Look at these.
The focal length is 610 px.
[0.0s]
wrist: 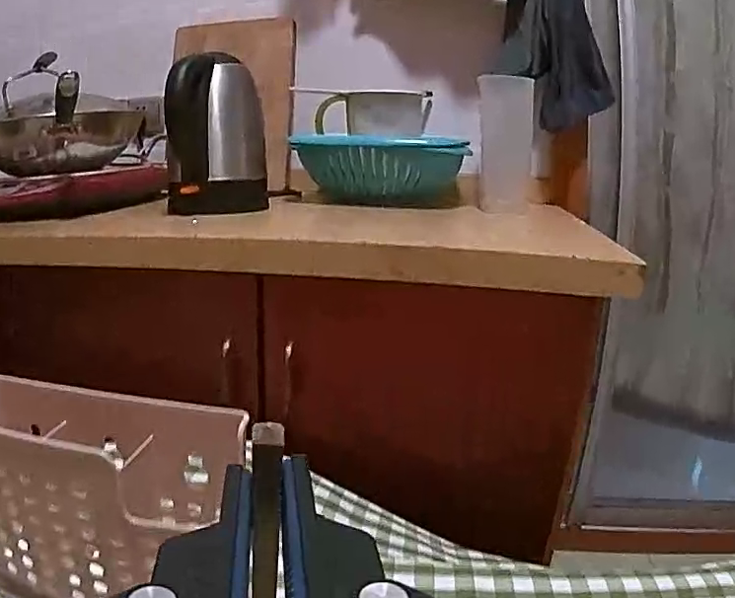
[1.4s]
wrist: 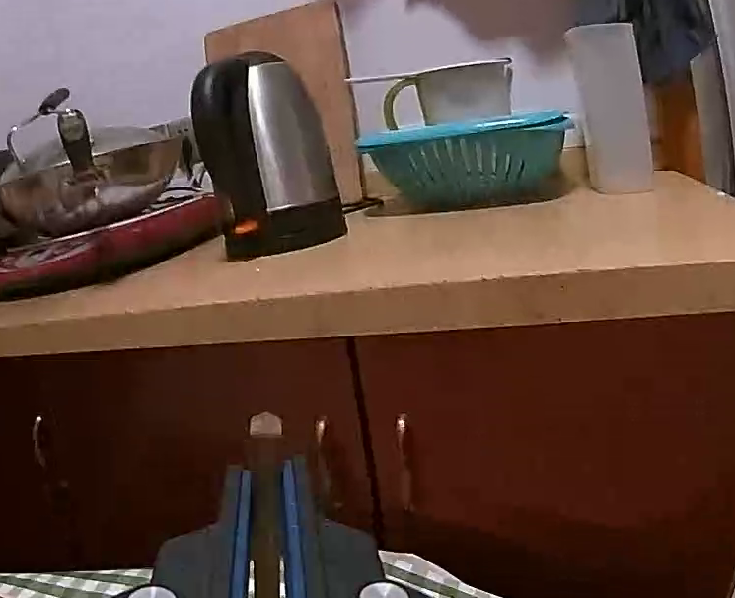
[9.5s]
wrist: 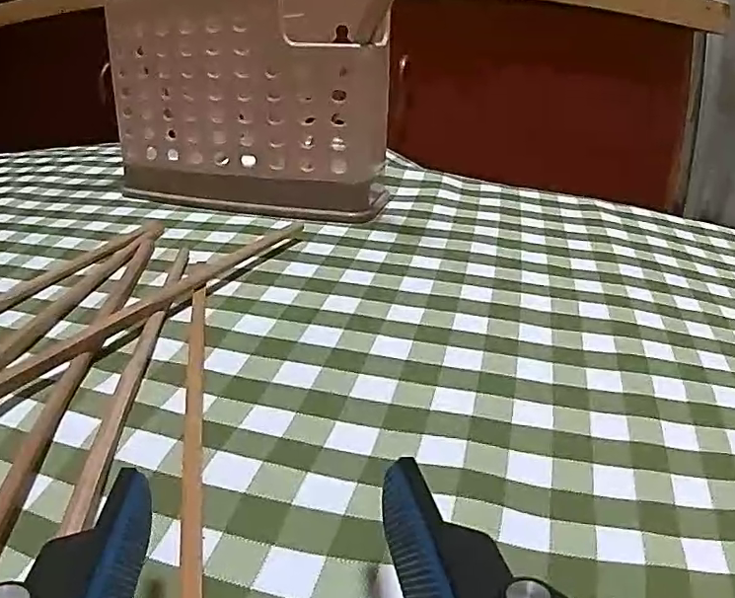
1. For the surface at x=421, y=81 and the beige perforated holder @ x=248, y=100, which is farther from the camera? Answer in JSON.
{"answer": "surface at x=421, y=81"}
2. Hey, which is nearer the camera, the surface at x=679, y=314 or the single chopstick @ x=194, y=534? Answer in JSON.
{"answer": "single chopstick @ x=194, y=534"}
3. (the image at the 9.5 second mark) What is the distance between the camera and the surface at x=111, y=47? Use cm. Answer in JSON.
{"answer_cm": 35.7}
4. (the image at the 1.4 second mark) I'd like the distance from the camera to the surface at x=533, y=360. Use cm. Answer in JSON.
{"answer_cm": 46.8}
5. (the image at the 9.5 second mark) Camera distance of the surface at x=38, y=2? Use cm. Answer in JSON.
{"answer_cm": 75.4}
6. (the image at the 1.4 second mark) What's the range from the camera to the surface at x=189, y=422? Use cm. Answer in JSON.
{"answer_cm": 57.1}
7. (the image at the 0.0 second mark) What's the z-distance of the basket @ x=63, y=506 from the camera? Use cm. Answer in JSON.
{"answer_cm": 28.3}
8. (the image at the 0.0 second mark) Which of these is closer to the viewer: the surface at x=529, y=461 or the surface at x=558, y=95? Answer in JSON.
{"answer": "surface at x=529, y=461"}
